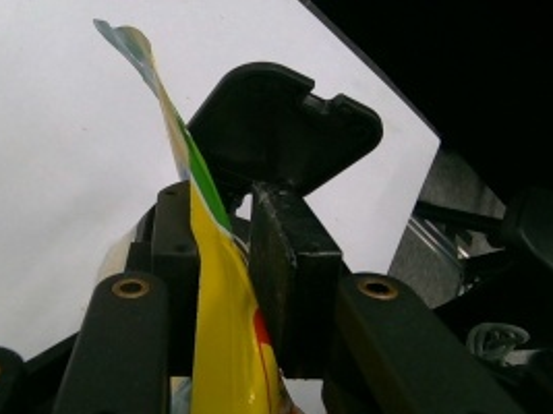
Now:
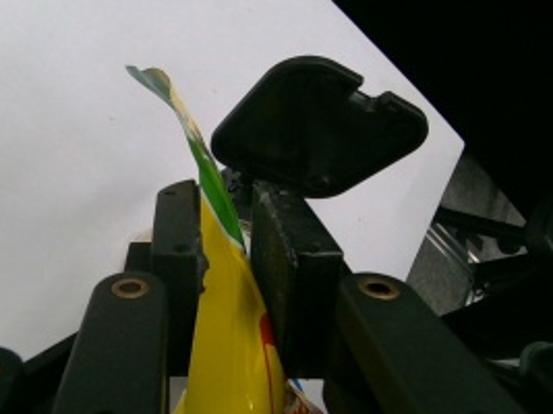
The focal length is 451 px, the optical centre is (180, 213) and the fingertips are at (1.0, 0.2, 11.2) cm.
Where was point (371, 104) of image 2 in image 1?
[325, 106]
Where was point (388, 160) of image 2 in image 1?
[348, 161]
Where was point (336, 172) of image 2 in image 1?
[302, 174]
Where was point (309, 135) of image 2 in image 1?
[269, 139]
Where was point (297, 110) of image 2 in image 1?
[254, 115]
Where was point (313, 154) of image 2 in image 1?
[280, 156]
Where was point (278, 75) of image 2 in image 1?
[232, 81]
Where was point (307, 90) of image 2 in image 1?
[261, 95]
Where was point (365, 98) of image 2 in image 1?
[319, 100]
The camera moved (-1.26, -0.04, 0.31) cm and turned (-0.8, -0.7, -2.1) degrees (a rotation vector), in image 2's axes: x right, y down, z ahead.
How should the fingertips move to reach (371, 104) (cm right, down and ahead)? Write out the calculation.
In image 1: (325, 106)
Lens distortion: small
With the camera's turn undone = (325, 106) rotated by (0.8, 0.7, 2.1) degrees = (336, 104)
Shift in x = 336 - 371 = -35 px
Pixels from centre = 336 - 180 = 156 px
Depth = (focal length * move right - pixels from centre * move ahead) / shift = (451 * (-1.26) - 156 * 0.31) / (-35) = (-568.26 - 48.36) / (-35) = -616.62 / (-35) = 17.6 cm
Right of the camera = (x - centre x) * depth / focal length = (371 - 180) * 17.6 / 451 = 7.5 cm
Down from the camera = (y - centre y) * depth / focal length = (104 - 213) * 17.6 / 451 = -4.3 cm
Offset = (right, down, depth) - fingertips = (7.5, -4.3, 17.6) - (1.0, 0.2, 11.2) = (6.5, -4.5, 6.4) cm
Between the fingers? no
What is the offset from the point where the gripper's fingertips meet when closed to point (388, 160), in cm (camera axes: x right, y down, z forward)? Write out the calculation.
In image 1: (348, 161)
Lens distortion: small
With the camera's turn undone = (348, 161) rotated by (0.8, 0.7, 2.1) degrees = (357, 161)
Shift in x = 357 - 388 = -31 px
Pixels from centre = 357 - 180 = 177 px
Depth = (focal length * move right - pixels from centre * move ahead) / shift = (451 * (-1.26) - 177 * 0.31) / (-31) = (-568.26 - 54.87) / (-31) = -623.13 / (-31) = 20.1 cm
Right of the camera = (x - centre x) * depth / focal length = (388 - 180) * 20.1 / 451 = 9.3 cm
Down from the camera = (y - centre y) * depth / focal length = (160 - 213) * 20.1 / 451 = -2.4 cm
Offset = (right, down, depth) - fingertips = (9.3, -2.4, 20.1) - (1.0, 0.2, 11.2) = (8.3, -2.6, 8.9) cm
Between the fingers? no
